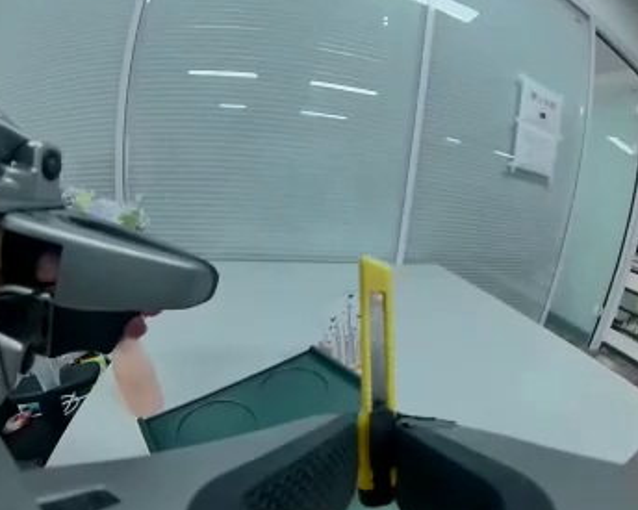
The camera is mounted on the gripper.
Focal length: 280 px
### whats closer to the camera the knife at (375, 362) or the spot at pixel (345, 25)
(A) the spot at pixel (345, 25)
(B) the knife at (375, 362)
B

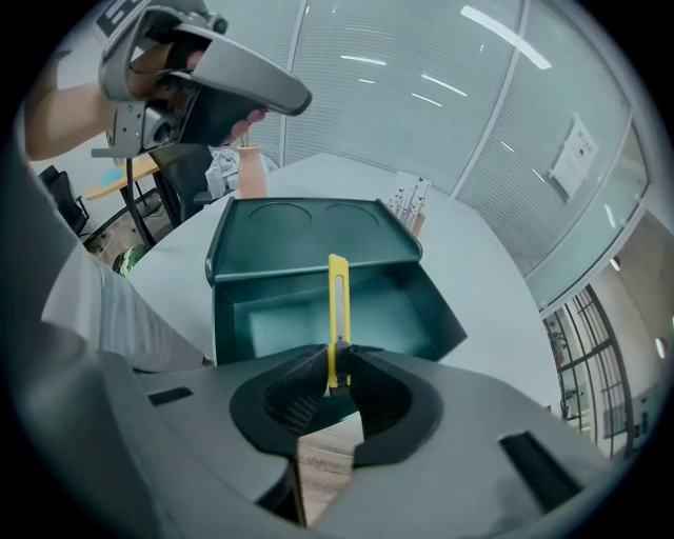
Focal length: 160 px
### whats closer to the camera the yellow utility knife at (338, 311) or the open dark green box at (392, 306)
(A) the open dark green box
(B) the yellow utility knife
B

